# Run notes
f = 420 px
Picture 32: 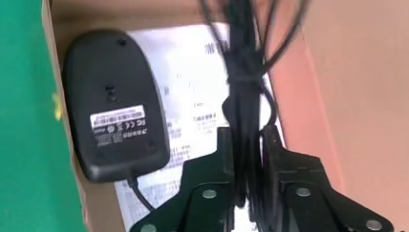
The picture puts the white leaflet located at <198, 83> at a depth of 13.2 inches.
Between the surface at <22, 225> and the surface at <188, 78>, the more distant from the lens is the surface at <188, 78>.
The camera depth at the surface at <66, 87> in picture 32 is 10.4 inches.
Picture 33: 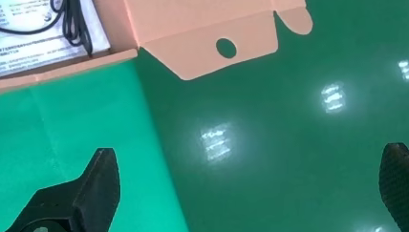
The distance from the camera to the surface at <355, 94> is 26.2 inches.
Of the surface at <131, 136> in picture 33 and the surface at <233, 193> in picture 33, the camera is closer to the surface at <131, 136> in picture 33.
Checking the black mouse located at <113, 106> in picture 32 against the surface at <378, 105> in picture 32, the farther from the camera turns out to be the surface at <378, 105> in picture 32.
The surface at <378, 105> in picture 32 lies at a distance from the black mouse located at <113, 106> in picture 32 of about 7.6 inches.
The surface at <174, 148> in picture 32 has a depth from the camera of 12.4 inches.
